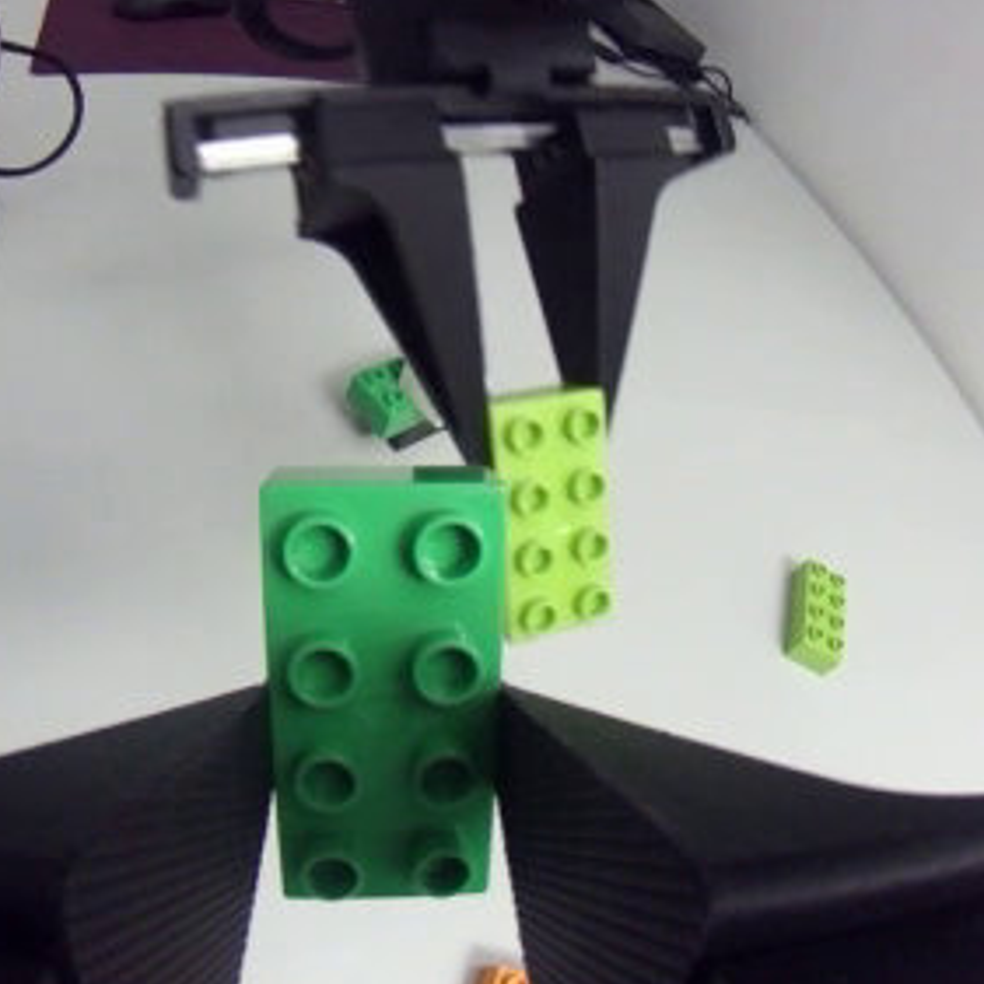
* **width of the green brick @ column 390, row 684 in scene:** 0.030 m
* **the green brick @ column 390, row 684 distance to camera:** 0.101 m
